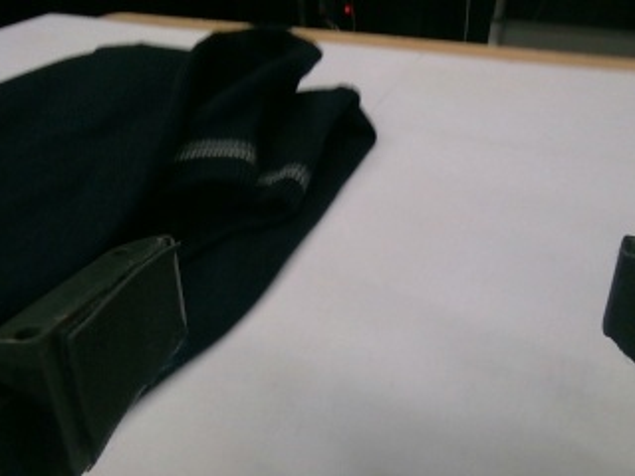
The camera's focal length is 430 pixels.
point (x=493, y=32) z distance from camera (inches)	57.3
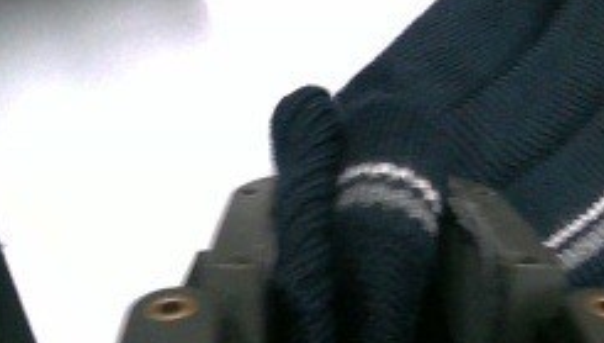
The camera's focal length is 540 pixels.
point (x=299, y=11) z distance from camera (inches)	6.2
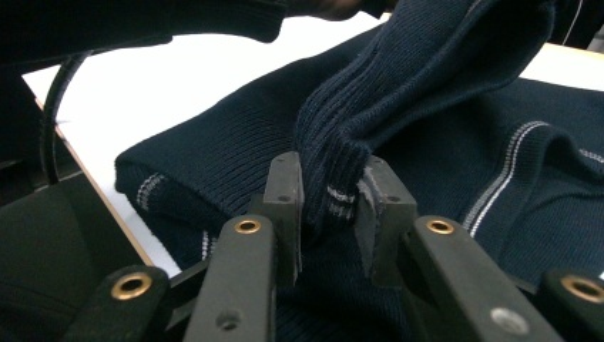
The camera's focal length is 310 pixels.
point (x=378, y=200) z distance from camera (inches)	3.3
